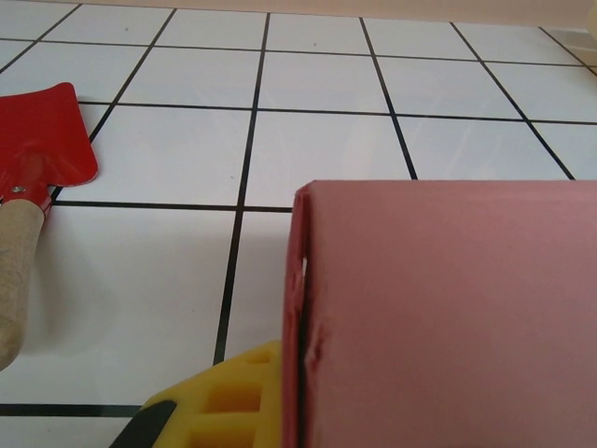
From the viewpoint of this photo, the spot at (27, 341) is 0.141 meters away.
The nearer to the camera, of the spot at (163, 66) and the spot at (207, 248), is the spot at (207, 248).
Comparing the spot at (44, 342) with the spot at (116, 89), the object at greater depth is the spot at (116, 89).
The spot at (242, 147) lies at roughly 0.231 meters from the camera.
The spot at (220, 293) appears at a camera distance of 0.160 meters.
